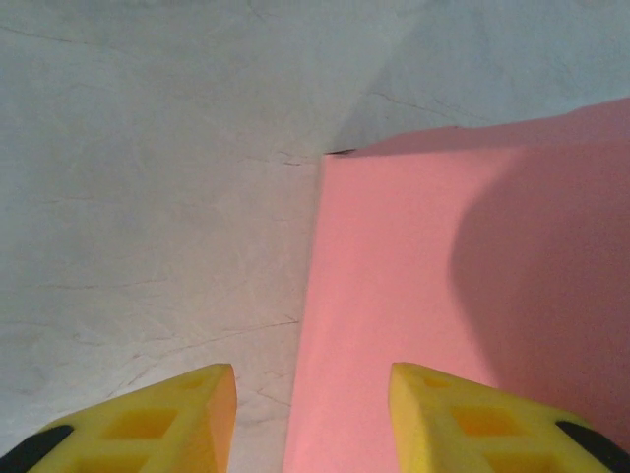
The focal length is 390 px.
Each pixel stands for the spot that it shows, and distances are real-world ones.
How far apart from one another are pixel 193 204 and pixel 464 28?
193mm

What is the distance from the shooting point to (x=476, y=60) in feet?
0.79

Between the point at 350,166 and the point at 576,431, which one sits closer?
the point at 576,431

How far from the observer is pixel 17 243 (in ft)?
0.45

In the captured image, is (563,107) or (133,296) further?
(563,107)

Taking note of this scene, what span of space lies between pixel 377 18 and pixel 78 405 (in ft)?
0.75

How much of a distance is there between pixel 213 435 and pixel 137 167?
0.12 meters

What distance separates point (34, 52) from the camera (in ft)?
0.44

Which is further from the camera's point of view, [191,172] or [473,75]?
[473,75]

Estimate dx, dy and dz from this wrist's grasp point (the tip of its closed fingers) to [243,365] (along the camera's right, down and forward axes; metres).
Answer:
(-0.033, 0.027, 0.097)

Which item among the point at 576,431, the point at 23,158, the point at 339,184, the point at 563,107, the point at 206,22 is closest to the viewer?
the point at 576,431

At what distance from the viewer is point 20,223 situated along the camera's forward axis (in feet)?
0.45

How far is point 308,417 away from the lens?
19.0 cm

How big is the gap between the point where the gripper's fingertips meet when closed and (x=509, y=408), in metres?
0.04

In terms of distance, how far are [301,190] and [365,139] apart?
1.86 inches

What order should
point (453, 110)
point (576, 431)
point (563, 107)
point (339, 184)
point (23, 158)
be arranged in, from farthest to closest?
point (563, 107)
point (453, 110)
point (339, 184)
point (23, 158)
point (576, 431)

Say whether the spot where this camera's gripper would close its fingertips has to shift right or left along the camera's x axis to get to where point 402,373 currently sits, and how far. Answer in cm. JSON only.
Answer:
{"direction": "right", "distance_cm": 1.9}

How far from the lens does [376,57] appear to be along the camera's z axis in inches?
8.00

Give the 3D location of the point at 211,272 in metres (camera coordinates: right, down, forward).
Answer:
(-0.045, 0.016, 0.175)

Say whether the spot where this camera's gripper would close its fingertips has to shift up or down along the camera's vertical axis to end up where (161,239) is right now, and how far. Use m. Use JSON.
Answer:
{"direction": "up", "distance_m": 0.034}

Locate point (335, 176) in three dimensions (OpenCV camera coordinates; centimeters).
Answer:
(1.3, -3.0, 19.0)

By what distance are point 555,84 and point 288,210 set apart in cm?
23.8

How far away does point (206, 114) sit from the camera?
16.4 centimetres

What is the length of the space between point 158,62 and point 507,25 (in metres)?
0.22

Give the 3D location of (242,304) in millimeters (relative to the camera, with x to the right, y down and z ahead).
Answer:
(-32, 32, 185)

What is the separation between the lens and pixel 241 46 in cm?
16.8

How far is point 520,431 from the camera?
2.47 inches
